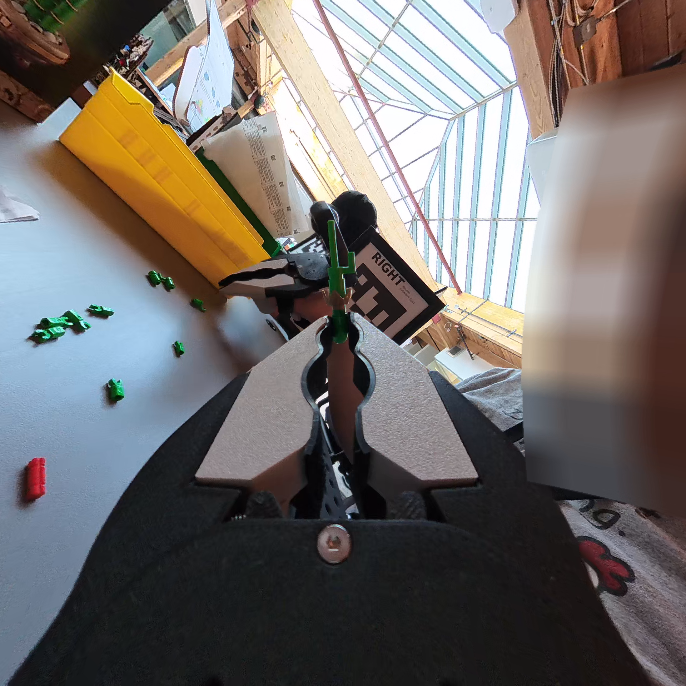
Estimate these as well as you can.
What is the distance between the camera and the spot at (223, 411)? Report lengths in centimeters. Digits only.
8.1
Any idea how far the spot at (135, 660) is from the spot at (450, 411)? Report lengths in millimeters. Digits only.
75
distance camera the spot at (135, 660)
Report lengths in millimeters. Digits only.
39
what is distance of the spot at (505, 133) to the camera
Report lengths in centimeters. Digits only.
464.1
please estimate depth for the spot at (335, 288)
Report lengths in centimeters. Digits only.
13.5
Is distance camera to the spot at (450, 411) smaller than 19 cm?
Yes.
